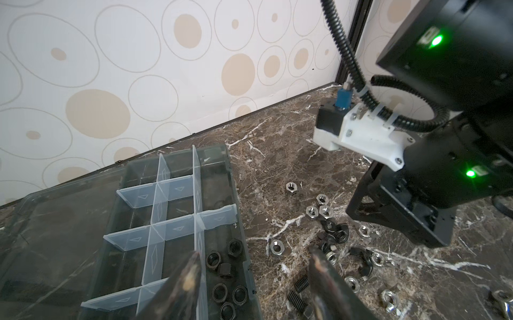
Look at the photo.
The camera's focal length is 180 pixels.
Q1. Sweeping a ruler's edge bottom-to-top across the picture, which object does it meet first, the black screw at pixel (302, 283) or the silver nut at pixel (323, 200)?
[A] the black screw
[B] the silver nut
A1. A

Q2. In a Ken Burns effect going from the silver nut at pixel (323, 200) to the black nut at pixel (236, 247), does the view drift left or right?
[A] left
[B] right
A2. A

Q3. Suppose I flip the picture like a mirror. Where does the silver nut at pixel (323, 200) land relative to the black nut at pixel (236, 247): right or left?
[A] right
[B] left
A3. B

